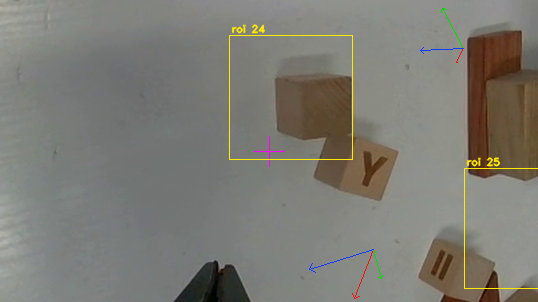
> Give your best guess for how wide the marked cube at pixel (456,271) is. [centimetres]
About 4.1 centimeters.
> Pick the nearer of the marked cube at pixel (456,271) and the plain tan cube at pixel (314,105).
The plain tan cube.
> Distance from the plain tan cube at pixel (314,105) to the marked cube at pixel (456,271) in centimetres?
About 15.7 centimeters.
